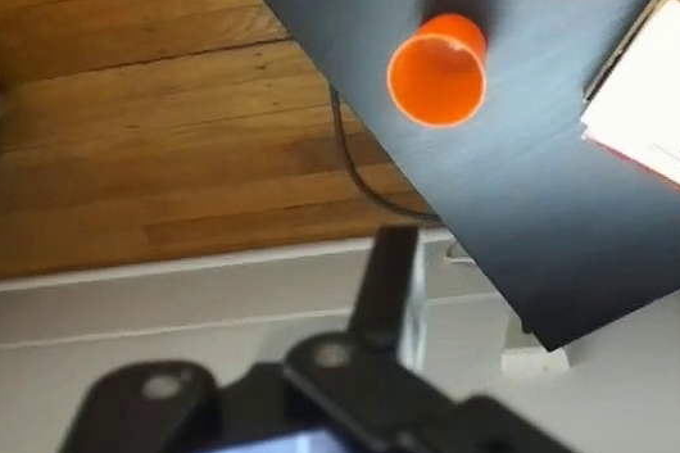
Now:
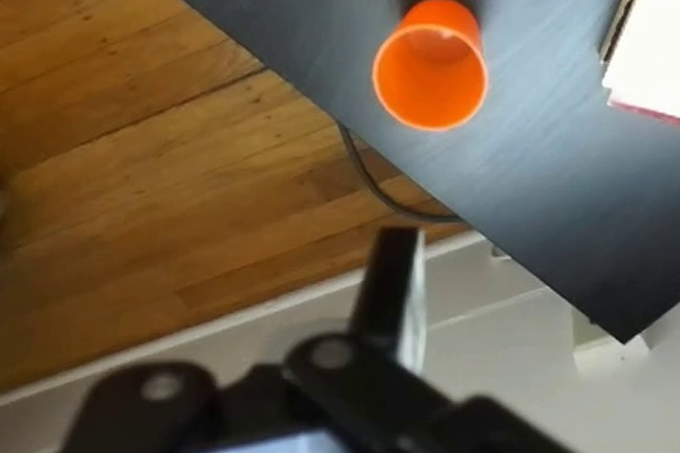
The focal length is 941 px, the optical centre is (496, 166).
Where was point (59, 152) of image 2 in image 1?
[68, 73]
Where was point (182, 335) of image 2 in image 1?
[141, 268]
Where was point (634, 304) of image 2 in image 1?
[566, 320]
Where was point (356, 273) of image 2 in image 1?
[317, 247]
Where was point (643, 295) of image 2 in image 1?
[575, 314]
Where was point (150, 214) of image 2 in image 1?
[139, 150]
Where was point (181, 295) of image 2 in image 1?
[149, 232]
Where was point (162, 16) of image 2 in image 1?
out of view
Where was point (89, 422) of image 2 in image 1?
on the gripper
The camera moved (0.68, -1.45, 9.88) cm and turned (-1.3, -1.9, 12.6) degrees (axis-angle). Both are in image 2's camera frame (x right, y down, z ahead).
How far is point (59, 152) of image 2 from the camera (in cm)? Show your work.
Match in image 1: (68, 73)
Lens distortion: small
Without the rotation = (68, 73) rotated by (1.3, 1.9, -12.6) degrees = (92, 144)
Parallax in x = 92 - 59 = 33 px
Pixels from centre = 92 - 496 = -404 px
Depth = (focal length * move right - pixels from centre * move ahead) / parallax = (941 * 0.68 - (-404) * 9.88) / 33 = (639.88 - (-3991.52)) / 33 = 4631.4 / 33 = 140.3 cm
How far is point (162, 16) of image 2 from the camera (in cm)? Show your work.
Match in image 1: out of view, so can't triangulate
Estimated depth ~ 130.9 cm
